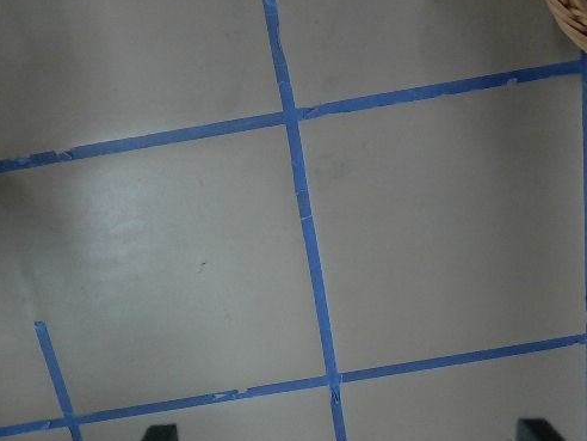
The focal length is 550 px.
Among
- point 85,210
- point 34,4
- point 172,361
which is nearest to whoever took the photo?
point 34,4

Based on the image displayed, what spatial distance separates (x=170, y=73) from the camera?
16.93 inches

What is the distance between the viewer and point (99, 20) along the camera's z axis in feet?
1.38

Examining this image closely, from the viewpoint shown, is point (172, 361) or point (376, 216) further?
point (172, 361)

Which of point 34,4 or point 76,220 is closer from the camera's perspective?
point 34,4

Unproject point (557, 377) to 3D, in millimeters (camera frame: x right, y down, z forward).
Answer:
(245, 145, 506)

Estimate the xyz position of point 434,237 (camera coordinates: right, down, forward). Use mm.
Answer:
(120, 14, 467)

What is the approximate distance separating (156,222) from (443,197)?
23.8cm

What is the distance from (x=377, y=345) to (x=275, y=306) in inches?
3.92

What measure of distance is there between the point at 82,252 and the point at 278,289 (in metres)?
0.17

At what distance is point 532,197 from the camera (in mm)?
460

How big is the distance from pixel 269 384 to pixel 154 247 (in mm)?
161

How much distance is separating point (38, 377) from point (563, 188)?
0.48m

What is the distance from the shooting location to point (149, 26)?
421 mm

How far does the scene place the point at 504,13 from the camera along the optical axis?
421 millimetres

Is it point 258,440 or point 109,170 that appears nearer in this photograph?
point 109,170

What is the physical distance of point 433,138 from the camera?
0.45 m

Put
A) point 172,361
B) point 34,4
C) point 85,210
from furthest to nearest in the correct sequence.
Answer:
point 172,361
point 85,210
point 34,4

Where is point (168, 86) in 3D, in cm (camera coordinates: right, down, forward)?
(-9.6, -10.3, 43.3)

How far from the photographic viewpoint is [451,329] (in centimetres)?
49.0

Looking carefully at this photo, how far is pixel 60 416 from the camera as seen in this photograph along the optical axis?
506 mm

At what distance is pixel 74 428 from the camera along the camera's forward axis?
1.670ft
